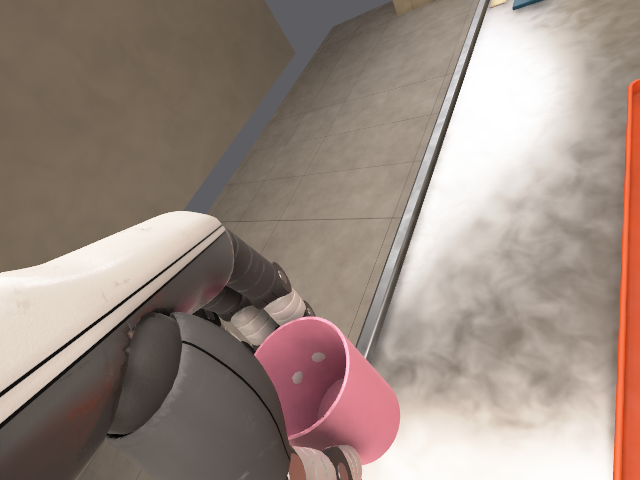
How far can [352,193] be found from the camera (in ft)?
8.596

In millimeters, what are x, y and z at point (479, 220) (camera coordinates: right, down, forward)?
(367, -45, 830)

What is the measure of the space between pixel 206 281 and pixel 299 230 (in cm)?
254.3

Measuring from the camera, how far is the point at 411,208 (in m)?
0.934

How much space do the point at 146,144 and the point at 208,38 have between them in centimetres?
154.3

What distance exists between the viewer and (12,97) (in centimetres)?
282.5

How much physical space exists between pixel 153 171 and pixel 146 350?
13.282 ft

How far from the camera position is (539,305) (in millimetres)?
654

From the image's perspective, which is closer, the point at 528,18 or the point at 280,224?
the point at 528,18

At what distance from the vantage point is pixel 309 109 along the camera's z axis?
388.5 centimetres

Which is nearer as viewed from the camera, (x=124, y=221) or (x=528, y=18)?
(x=528, y=18)

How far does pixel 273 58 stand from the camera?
4.989 m

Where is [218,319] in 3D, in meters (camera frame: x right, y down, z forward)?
(-0.068, 0.053, 0.241)

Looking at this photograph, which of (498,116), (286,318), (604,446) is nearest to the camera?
(286,318)

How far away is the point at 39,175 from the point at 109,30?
59.64 inches

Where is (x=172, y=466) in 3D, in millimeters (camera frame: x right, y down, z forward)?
(-39, 59, 94)

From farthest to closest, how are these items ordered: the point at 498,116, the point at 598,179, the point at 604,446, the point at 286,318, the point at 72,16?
the point at 72,16 > the point at 498,116 > the point at 598,179 > the point at 604,446 > the point at 286,318

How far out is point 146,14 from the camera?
11.888 ft

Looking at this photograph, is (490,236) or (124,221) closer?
(490,236)

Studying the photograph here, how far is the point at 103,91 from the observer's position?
3.329 metres

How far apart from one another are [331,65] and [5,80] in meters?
3.118

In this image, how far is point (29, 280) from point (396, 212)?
7.449 ft

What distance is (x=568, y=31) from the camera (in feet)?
3.522
